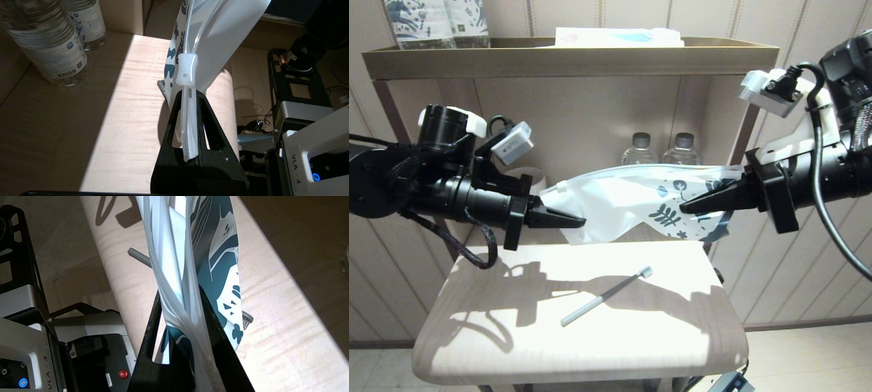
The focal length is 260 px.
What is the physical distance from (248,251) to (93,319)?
0.677 metres

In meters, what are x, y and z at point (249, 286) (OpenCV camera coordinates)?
(0.091, -0.009, 0.321)

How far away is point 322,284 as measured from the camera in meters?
0.311

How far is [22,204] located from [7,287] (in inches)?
45.81

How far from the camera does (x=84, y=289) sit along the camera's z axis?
119.0cm

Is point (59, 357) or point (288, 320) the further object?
point (59, 357)

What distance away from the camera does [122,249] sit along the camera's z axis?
0.352m

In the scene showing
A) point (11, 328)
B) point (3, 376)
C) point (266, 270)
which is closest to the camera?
point (266, 270)

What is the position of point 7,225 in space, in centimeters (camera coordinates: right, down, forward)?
(-37.2, -15.2, 55.7)

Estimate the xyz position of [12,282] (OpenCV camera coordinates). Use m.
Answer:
(-0.335, -0.025, 0.520)

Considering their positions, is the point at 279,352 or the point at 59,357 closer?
the point at 279,352

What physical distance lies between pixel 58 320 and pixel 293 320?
0.814 meters

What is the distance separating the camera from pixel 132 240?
35.6cm

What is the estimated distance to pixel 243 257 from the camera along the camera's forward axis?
33.6 centimetres

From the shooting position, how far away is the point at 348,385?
10.57 inches

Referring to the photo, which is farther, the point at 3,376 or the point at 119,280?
the point at 3,376

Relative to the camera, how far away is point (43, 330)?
0.495 metres

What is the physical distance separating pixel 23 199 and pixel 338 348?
167.8 cm

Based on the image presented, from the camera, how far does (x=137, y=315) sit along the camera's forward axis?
31.2 cm

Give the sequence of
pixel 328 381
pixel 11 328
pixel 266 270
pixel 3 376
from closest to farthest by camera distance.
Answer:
pixel 328 381, pixel 266 270, pixel 11 328, pixel 3 376

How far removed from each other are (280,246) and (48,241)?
128.3 cm

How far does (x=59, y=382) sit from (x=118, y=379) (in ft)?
1.196

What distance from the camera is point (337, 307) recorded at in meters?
0.300
